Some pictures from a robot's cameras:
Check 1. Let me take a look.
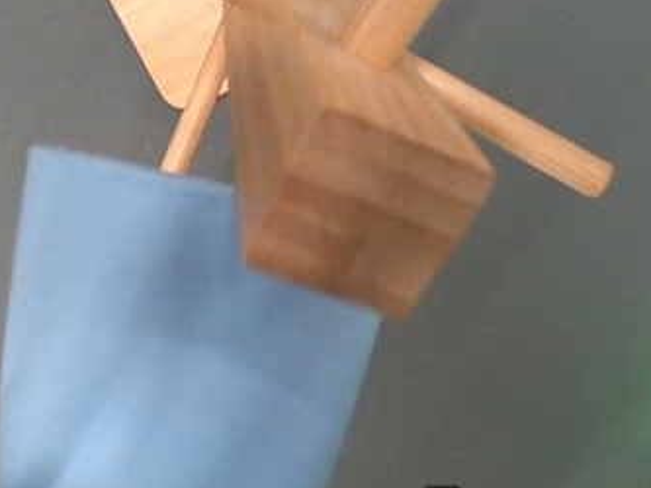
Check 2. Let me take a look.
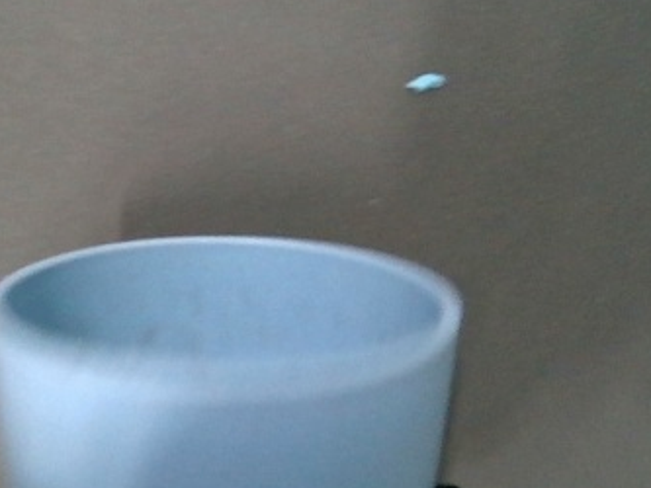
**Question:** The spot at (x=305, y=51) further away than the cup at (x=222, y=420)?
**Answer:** Yes

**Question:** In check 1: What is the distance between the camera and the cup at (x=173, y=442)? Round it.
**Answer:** 13 cm

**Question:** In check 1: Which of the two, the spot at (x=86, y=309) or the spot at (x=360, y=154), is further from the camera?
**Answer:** The spot at (x=86, y=309)

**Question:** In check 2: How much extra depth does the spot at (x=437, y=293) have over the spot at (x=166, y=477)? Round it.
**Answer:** 5 cm

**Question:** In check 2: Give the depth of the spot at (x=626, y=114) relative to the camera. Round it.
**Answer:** 18 cm

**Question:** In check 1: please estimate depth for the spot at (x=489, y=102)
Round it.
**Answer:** 20 cm

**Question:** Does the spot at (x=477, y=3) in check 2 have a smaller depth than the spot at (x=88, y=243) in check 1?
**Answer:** No

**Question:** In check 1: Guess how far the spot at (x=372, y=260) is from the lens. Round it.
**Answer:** 10 cm

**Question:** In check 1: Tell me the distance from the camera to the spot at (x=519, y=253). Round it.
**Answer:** 51 cm

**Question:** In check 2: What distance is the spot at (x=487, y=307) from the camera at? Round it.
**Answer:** 18 cm

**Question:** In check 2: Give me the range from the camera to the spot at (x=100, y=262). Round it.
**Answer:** 15 cm

